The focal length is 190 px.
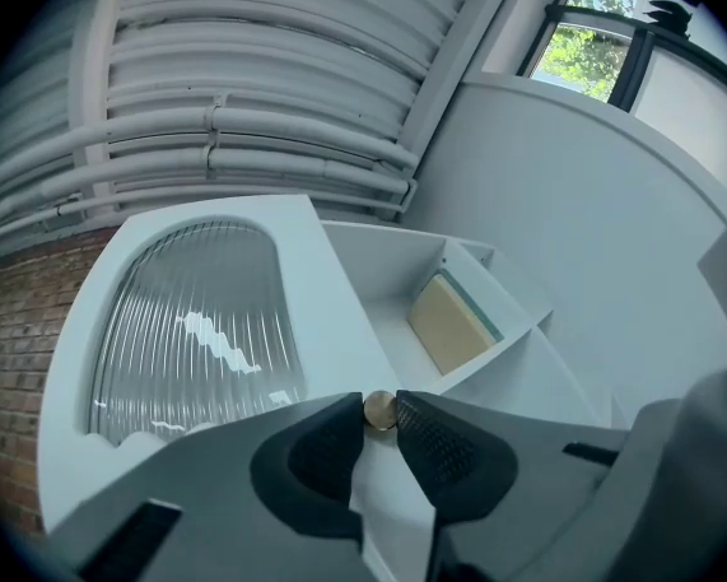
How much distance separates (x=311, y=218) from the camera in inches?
9.01

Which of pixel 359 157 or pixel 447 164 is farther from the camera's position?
pixel 359 157

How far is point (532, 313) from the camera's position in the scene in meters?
0.530

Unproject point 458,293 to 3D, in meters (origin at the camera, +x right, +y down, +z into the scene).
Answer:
(0.250, 0.006, 0.467)

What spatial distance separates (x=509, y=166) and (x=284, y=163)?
1.077 metres

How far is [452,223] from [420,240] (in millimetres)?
726

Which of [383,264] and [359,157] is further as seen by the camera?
[359,157]

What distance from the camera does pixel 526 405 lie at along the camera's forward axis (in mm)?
330

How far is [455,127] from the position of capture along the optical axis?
3.056ft

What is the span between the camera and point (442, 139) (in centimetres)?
103.2

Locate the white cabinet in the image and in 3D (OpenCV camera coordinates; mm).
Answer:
[531, 358], at (380, 153, 330)

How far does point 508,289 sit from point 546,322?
7.37 inches

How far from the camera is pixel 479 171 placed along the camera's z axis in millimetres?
860

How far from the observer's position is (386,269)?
1.752ft

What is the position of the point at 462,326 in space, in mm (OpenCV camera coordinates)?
(237, 85, 420)

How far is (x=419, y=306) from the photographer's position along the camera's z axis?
1.759 ft

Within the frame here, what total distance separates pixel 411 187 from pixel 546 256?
848 millimetres

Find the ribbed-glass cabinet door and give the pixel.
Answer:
[203,334]
